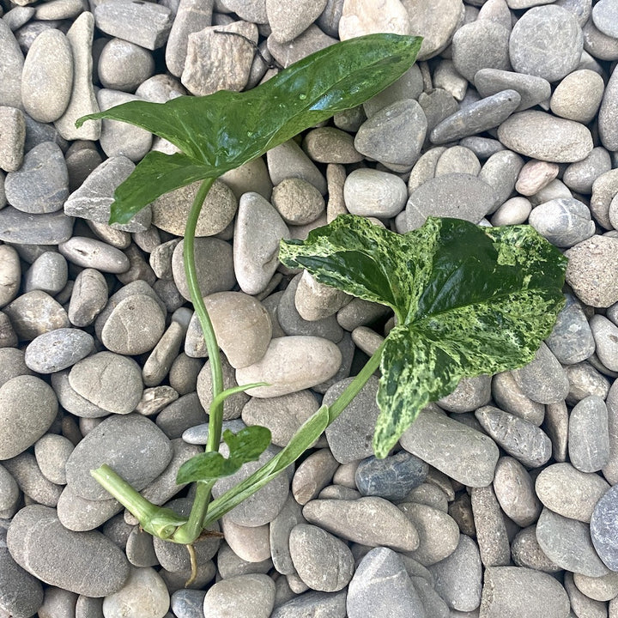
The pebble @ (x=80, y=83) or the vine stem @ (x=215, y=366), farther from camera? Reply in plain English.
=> The pebble sits farther back.
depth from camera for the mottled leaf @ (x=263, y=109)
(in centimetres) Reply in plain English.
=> Approximately 37.9 cm.
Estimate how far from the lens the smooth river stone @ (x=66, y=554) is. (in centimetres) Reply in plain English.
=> Around 38.7 cm.
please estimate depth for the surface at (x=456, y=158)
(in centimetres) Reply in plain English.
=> Estimated at 42.1 cm.
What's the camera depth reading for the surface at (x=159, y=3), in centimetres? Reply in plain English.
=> The camera is 44.1 cm from the surface at (x=159, y=3).
